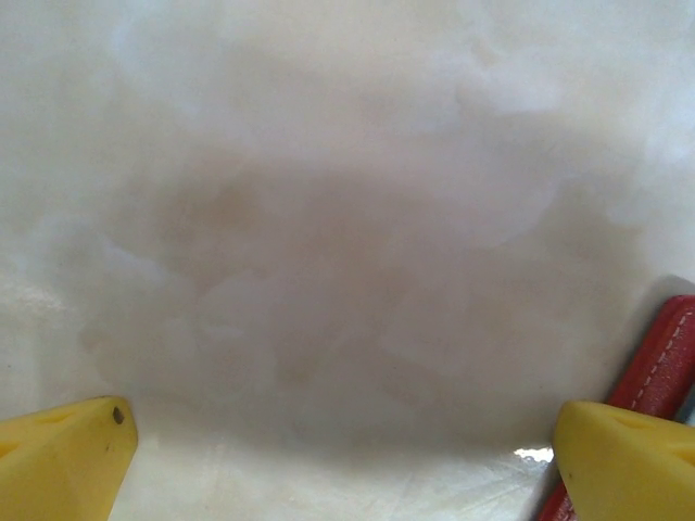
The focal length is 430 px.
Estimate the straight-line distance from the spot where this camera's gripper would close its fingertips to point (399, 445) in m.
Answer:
0.014

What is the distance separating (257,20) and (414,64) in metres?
0.030

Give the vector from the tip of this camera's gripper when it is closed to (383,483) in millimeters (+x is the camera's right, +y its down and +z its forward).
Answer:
(9, 16, 3)

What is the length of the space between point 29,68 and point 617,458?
0.129 m

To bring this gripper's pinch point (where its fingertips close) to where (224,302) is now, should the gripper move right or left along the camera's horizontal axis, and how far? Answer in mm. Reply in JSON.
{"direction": "left", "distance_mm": 25}

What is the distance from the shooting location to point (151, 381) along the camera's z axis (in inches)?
3.63

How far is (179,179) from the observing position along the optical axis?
0.084 metres

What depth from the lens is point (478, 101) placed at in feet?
0.269

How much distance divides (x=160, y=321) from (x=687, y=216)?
0.365 ft

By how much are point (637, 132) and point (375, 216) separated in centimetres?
5.4

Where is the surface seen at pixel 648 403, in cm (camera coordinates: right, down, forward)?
(6.6, 3.0, 9.0)

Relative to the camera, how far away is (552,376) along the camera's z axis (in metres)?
0.093

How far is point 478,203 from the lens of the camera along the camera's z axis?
0.281 feet

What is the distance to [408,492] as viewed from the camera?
3.85 inches

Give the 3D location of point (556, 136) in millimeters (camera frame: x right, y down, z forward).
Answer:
(43, -25, 83)

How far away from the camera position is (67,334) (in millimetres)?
90

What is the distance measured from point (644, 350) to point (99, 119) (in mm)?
121

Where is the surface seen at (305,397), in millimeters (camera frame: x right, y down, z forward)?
(-8, 29, 93)

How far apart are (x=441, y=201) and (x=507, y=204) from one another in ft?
0.044

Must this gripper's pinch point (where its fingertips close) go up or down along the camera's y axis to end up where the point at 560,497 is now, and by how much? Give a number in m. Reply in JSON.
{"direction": "down", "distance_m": 0.019}

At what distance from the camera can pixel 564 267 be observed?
8.8 cm

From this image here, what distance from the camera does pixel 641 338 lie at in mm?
91
